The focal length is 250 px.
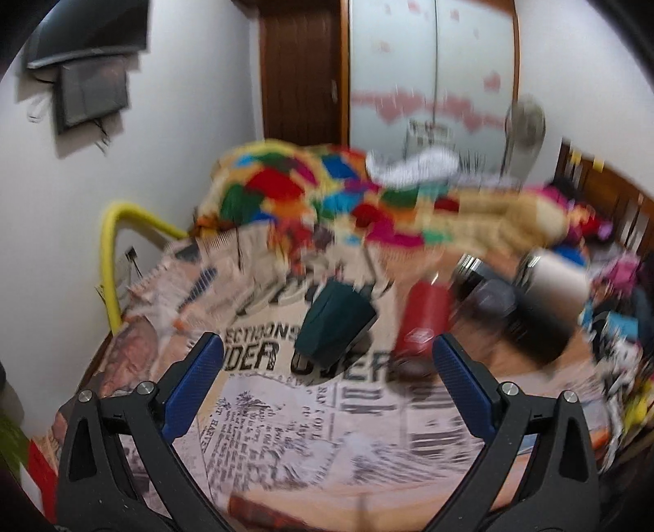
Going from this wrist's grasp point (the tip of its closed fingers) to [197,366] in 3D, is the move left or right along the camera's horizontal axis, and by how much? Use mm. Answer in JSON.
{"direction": "left", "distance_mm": 50}

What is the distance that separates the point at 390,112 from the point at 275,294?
1.969 metres

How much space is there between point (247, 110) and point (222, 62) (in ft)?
2.334

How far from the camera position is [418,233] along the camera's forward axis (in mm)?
638

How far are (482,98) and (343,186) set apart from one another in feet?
5.888

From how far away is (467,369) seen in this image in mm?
78

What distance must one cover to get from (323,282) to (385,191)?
0.533 metres

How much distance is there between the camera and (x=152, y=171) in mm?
1074

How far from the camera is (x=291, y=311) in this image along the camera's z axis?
0.338 metres

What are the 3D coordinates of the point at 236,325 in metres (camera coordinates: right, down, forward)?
(-0.138, 0.093, 0.355)

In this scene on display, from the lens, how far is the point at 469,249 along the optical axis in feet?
1.934

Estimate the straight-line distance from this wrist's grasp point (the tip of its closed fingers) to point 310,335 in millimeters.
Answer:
129

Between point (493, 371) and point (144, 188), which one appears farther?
point (144, 188)

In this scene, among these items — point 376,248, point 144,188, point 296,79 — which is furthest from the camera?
point 296,79

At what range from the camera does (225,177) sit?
734 millimetres

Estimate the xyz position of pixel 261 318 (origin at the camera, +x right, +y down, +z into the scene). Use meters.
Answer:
(-0.092, 0.077, 0.338)

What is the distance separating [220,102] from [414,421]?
2.290m

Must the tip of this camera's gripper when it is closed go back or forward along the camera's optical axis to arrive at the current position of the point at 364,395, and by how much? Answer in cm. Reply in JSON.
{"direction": "forward", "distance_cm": 11.2}

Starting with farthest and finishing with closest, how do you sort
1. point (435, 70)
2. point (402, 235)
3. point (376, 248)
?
1. point (435, 70)
2. point (402, 235)
3. point (376, 248)

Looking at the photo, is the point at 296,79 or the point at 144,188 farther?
the point at 296,79

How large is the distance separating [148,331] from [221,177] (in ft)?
1.867

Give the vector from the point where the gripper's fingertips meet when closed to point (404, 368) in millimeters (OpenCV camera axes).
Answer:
(79, 74, 106)

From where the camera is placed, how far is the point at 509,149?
1409 mm

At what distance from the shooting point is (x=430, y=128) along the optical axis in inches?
62.06

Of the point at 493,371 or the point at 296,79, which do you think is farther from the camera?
the point at 296,79

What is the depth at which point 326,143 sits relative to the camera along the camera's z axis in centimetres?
250.8

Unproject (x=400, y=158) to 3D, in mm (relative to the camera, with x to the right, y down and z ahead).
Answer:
(622, -903, 1958)
